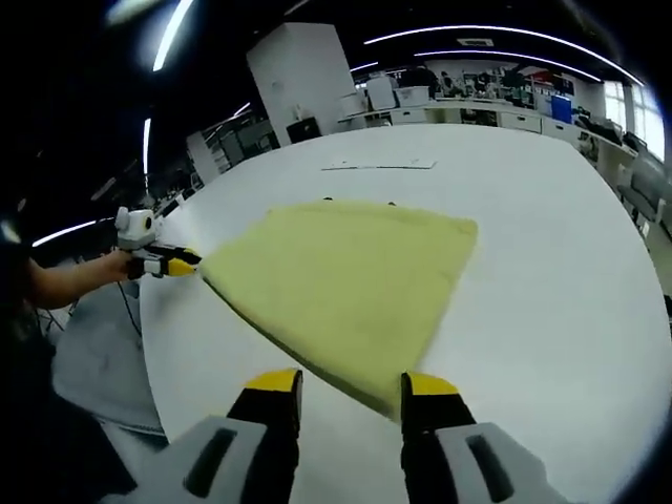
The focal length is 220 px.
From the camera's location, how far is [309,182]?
1.632ft

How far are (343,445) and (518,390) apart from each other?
0.396 feet

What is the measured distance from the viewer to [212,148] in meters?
4.637

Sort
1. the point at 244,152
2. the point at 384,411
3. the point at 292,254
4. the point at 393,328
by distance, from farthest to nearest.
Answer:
the point at 244,152 → the point at 292,254 → the point at 393,328 → the point at 384,411

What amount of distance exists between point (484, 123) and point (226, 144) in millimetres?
6382

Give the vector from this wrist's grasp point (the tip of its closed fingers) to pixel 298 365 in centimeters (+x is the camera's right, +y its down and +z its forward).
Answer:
(-5.1, 2.2, 3.5)

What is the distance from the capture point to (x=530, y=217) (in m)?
0.208

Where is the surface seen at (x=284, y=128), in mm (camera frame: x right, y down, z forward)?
(-910, -2009, 2597)

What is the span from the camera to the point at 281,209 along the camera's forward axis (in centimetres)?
40.3

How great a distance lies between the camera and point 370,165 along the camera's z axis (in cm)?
47.2

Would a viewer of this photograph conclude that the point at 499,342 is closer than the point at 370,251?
Yes

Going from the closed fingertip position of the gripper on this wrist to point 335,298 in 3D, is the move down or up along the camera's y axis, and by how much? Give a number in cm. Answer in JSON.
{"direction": "up", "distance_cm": 2.9}

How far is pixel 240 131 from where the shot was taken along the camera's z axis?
188.05 inches

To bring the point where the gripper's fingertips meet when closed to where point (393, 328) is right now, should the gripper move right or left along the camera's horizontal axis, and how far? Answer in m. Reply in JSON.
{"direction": "right", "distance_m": 0.024}

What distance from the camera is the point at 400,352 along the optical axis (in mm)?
149

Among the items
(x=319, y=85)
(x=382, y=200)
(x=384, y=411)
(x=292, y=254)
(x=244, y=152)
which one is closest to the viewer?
(x=384, y=411)

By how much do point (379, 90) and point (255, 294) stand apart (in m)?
2.491

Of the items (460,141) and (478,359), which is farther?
(460,141)

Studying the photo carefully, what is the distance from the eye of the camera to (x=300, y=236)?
30.2 cm

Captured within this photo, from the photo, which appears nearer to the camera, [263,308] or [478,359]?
[478,359]

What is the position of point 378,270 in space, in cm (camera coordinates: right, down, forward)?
(3.0, 0.1, 21.3)

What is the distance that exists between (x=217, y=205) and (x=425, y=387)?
814 millimetres

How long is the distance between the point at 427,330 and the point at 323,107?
307.7 cm

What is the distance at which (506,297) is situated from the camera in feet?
0.497

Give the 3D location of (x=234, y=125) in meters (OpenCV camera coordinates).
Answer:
(-3.152, -4.018, 4.607)

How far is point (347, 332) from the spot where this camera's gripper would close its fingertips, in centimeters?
4.8

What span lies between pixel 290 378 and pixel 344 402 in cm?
5.9
